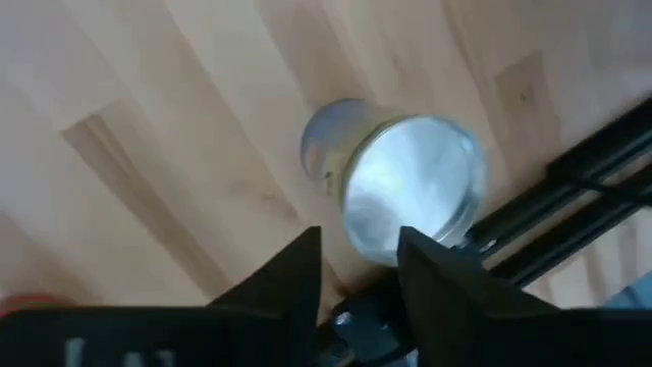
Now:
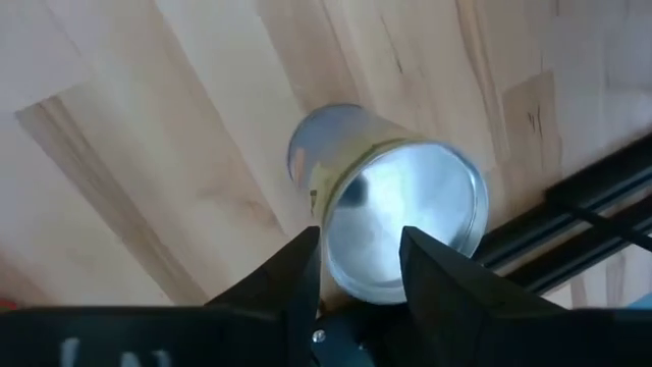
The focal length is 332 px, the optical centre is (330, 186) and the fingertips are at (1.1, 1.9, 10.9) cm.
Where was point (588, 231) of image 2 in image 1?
[595, 199]
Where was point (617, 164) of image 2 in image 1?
[615, 132]
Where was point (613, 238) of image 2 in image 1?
[622, 203]
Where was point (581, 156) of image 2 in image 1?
[579, 130]
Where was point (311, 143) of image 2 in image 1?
[322, 133]
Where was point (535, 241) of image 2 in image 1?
[543, 213]
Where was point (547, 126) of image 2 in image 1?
[542, 105]
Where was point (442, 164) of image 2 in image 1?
[437, 136]
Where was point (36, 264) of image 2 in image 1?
[82, 266]
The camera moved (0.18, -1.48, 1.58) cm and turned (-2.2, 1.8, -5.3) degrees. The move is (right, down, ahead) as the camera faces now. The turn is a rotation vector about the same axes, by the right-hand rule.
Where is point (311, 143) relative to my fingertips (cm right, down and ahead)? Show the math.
Same point in image 1: (322, 133)
Lens distortion: small
With the camera's turn undone = (322, 133) rotated by (2.2, -1.8, 5.3) degrees = (317, 119)
Shift in y = 119 - 143 = -24 px
Pixels from centre = 119 - 186 = -67 px
Depth = (focal length * move down - pixels from centre * move ahead) / shift = (332 * (-1.48) - (-67) * 1.58) / (-24) = (-491.36 - (-105.86)) / (-24) = -385.5 / (-24) = 16.1 cm
Right of the camera = (x - centre x) * depth / focal length = (311 - 330) * 16.1 / 332 = -0.9 cm
Down from the camera = (y - centre y) * depth / focal length = (143 - 186) * 16.1 / 332 = -2.1 cm
Offset = (right, down, depth) - fingertips = (-0.9, -2.1, 16.1) - (1.1, 1.9, 10.9) = (-2.0, -4.0, 5.2) cm
Between the fingers? no
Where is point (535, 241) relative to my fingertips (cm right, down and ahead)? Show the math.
Same point in image 1: (543, 213)
Lens distortion: small
With the camera's turn undone = (543, 213) rotated by (2.2, -1.8, 5.3) degrees = (525, 218)
Shift in y = 218 - 241 = -23 px
Pixels from centre = 218 - 186 = 32 px
Depth = (focal length * move down - pixels from centre * move ahead) / shift = (332 * (-1.48) - 32 * 1.58) / (-23) = (-491.36 - 50.56) / (-23) = -541.92 / (-23) = 23.6 cm
Right of the camera = (x - centre x) * depth / focal length = (535 - 330) * 23.6 / 332 = 14.6 cm
Down from the camera = (y - centre y) * depth / focal length = (241 - 186) * 23.6 / 332 = 3.9 cm
Offset = (right, down, depth) - fingertips = (14.6, 3.9, 23.6) - (1.1, 1.9, 10.9) = (13.5, 2.0, 12.7) cm
Between the fingers? no
